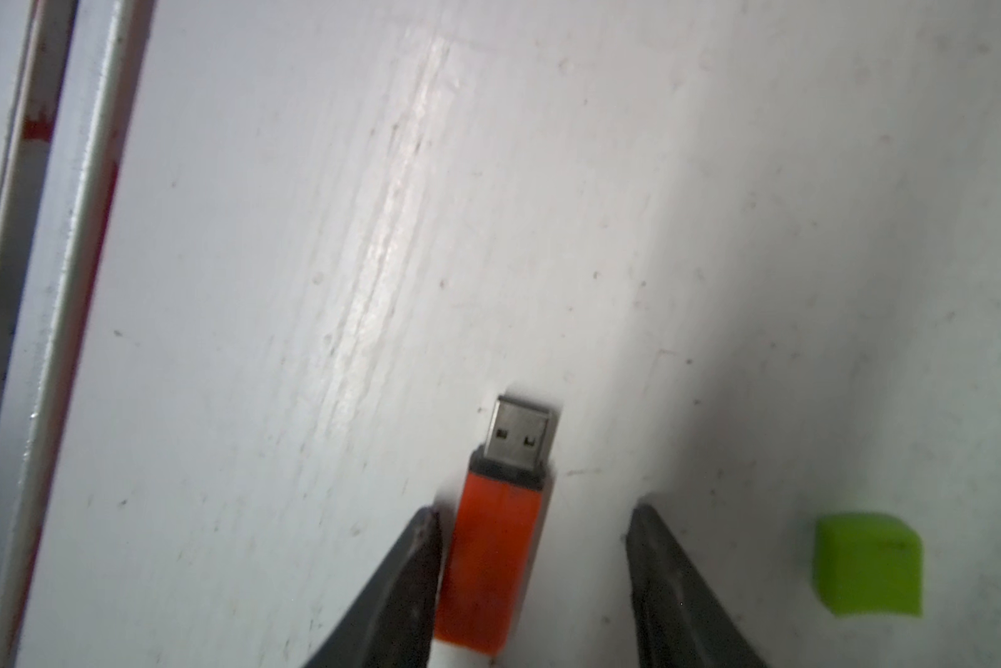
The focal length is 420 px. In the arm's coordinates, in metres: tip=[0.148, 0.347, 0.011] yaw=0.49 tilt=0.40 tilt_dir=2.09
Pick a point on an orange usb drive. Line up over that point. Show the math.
Orange usb drive: pixel (495, 556)
Spot straight below the gripper: (535, 531)
Gap right in the image ≈ -0.009 m
Gap up in the image ≈ -0.003 m
Image right, in the arm's axes = (cos(yaw), sin(yaw)) = (cos(0.49), sin(0.49)) = (0.882, 0.471)
Image up, in the arm's axes = (-sin(yaw), cos(yaw)) = (-0.471, 0.882)
Move = gap right · image right + gap up · image up = -0.009 · (0.882, 0.471) + (-0.003) · (-0.471, 0.882) = (-0.007, -0.007) m
Goal = tip + move = (0.148, 0.347) + (-0.007, -0.007) = (0.141, 0.340) m
Length of the move = √((-0.007)² + (-0.007)²) = 0.010 m
Lined up before moving (within 0.02 m)? 0.010 < 0.02, so yes
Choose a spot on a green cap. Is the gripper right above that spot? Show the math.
Green cap: pixel (866, 564)
Spot straight below the gripper: (535, 531)
Gap right in the image ≈ 0.069 m
Gap up in the image ≈ -0.002 m
Image right, in the arm's axes = (cos(yaw), sin(yaw)) = (cos(0.49), sin(0.49)) = (0.882, 0.471)
Image up, in the arm's axes = (-sin(yaw), cos(yaw)) = (-0.471, 0.882)
Move = gap right · image right + gap up · image up = 0.069 · (0.882, 0.471) + (-0.002) · (-0.471, 0.882) = (0.062, 0.031) m
Goal = tip + move = (0.148, 0.347) + (0.062, 0.031) = (0.210, 0.378) m
Length of the move = √(0.062² + 0.031²) = 0.069 m
Lined up (within 0.02 m)? 0.069 ≥ 0.02, so no
